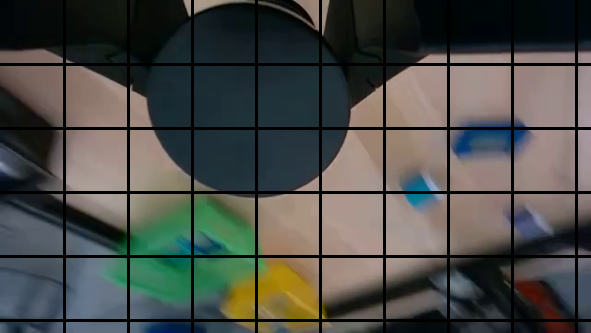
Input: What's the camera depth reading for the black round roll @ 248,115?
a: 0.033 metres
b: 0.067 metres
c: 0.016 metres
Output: b
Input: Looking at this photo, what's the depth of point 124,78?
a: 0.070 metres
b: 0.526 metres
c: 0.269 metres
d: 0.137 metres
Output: a
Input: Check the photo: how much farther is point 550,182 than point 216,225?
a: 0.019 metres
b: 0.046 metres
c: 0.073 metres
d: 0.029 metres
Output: c
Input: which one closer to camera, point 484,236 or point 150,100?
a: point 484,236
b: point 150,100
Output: b
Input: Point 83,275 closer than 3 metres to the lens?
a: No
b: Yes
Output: b
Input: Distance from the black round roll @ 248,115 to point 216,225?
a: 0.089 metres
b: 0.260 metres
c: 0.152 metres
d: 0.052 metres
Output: b
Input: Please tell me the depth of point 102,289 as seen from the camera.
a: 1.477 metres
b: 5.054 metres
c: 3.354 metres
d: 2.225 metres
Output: d
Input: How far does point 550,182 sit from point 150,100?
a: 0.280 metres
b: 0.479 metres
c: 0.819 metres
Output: b
